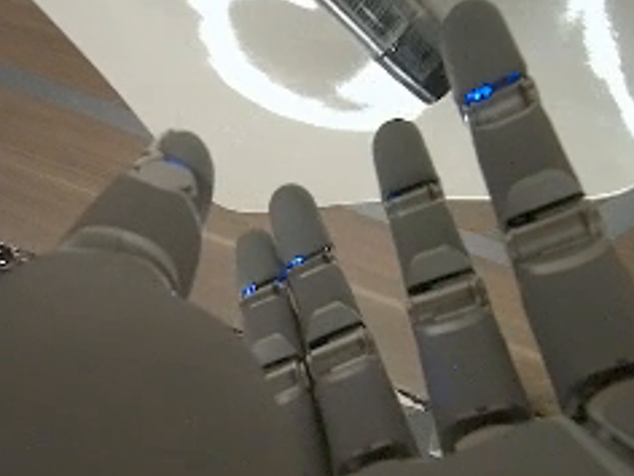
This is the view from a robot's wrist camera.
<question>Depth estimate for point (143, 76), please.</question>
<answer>0.254 m</answer>
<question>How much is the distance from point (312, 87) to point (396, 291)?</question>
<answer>0.190 m</answer>
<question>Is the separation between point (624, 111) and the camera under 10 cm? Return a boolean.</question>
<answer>false</answer>
